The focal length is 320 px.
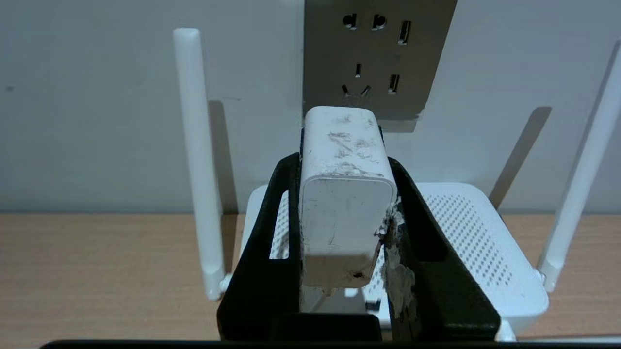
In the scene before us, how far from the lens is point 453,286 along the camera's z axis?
0.069m

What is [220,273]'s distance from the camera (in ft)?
0.715

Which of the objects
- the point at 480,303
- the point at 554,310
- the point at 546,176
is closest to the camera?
the point at 480,303

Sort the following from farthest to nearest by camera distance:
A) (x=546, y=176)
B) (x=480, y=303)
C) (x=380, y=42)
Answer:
(x=546, y=176), (x=380, y=42), (x=480, y=303)

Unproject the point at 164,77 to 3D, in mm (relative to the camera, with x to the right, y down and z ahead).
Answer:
(-100, -69, 213)

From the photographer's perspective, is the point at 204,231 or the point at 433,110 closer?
the point at 204,231

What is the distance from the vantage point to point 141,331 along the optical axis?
0.723 ft

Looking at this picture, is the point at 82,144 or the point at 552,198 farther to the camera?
the point at 552,198

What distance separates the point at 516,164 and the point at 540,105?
0.057 m

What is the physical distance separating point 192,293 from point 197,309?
0.014 metres

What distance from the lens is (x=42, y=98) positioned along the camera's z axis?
219mm

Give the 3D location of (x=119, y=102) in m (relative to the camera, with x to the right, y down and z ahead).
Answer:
(-0.137, -0.055, 0.224)

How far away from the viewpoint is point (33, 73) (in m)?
0.208

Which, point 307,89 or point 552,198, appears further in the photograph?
point 552,198

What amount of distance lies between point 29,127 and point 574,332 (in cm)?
42.3

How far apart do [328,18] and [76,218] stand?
282 mm

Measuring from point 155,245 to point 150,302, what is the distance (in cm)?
5.1

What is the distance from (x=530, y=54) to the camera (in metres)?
0.211

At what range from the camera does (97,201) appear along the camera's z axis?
0.925 feet

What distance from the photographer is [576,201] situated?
19.6cm

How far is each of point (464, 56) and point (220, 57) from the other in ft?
0.531

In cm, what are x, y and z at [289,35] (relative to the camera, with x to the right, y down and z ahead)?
(-1.3, -9.1, 19.8)

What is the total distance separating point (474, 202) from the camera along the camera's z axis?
261 mm
